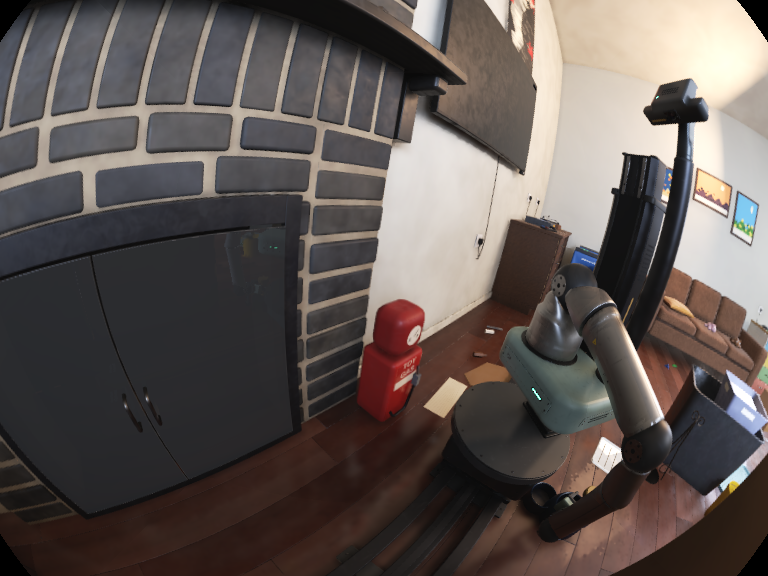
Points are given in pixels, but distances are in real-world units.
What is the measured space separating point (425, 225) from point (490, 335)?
37.74 inches

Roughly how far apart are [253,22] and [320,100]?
0.798 ft

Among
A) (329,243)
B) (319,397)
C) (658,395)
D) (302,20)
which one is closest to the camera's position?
(302,20)

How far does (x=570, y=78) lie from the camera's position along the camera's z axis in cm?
223.7

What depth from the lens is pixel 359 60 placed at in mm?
516

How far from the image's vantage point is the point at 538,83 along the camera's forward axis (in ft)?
5.51

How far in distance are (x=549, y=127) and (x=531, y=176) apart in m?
0.85

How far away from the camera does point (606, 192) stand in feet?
7.94

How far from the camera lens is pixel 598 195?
250.1cm

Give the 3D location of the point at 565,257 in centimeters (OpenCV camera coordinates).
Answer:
(232.2, -39.0, 297.4)

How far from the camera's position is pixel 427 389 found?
1.17 meters

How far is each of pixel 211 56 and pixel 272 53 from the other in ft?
0.42

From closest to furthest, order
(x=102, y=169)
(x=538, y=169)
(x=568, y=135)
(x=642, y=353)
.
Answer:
(x=102, y=169)
(x=642, y=353)
(x=538, y=169)
(x=568, y=135)

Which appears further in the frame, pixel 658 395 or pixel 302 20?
pixel 658 395

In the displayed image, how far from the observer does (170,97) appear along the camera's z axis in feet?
0.92

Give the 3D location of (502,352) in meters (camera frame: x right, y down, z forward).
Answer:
(0.305, 0.166, 0.649)

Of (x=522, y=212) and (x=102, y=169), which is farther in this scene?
(x=522, y=212)

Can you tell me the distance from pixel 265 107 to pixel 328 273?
0.45 metres

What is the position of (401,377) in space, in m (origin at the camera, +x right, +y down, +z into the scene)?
(0.059, 0.303, 0.897)

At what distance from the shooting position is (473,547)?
1.672 ft

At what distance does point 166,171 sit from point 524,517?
128.7 cm

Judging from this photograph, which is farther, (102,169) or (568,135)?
(568,135)

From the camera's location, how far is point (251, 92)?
15.25 inches
